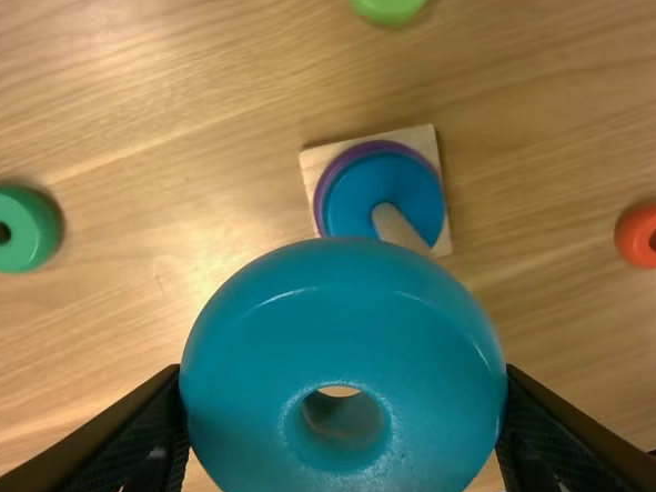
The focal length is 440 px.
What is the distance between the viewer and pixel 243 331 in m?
0.074

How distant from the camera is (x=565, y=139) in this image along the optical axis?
28.1cm

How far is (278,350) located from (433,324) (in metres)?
0.027

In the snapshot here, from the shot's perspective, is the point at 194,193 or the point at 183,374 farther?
the point at 194,193

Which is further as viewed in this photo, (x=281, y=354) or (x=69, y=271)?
(x=69, y=271)

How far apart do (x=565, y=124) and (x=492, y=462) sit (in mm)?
262

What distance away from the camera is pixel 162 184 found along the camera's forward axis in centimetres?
28.7

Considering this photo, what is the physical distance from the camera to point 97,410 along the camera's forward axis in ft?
1.078

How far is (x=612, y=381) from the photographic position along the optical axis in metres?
0.325

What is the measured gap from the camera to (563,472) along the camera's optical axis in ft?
0.198

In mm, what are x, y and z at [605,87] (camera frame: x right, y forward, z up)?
(178, 273, 102)

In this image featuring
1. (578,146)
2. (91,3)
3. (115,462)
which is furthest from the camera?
(578,146)

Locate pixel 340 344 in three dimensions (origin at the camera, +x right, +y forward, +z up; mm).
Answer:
(2, 73, -17)

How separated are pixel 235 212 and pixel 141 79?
0.101m

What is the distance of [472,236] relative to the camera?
0.297 m

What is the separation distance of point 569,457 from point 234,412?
0.054 m

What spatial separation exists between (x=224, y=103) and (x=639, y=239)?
28.3cm

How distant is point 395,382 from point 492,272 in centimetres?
25.1

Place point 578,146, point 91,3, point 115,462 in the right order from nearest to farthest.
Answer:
1. point 115,462
2. point 91,3
3. point 578,146

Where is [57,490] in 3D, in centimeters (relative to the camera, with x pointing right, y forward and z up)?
(-3.4, 5.4, -3.0)

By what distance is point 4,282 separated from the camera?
11.93 inches

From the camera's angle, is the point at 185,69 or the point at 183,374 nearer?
the point at 183,374

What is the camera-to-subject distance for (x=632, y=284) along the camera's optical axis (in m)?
0.306
